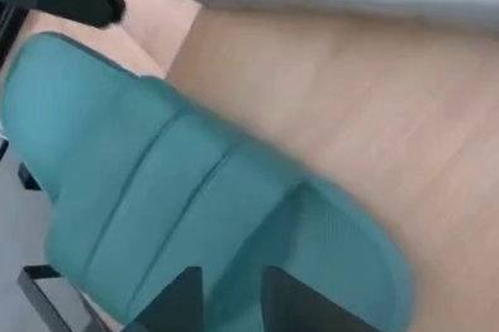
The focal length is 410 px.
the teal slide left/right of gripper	left
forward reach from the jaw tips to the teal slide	0.036 metres
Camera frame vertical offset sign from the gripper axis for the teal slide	up
